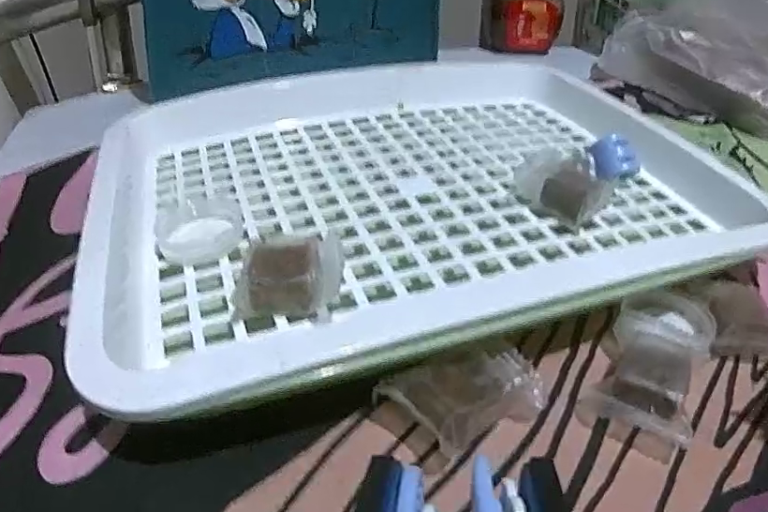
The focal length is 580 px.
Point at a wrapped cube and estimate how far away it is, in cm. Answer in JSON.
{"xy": [281, 272], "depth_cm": 20.1}
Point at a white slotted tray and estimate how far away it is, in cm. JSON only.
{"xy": [113, 384], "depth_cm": 14.4}
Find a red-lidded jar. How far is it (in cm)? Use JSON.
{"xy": [524, 3], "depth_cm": 53.2}
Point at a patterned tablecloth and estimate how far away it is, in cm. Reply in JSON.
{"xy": [30, 440], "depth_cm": 16.2}
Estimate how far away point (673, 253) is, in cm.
21.2
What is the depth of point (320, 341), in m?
0.16
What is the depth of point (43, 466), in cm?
15.6
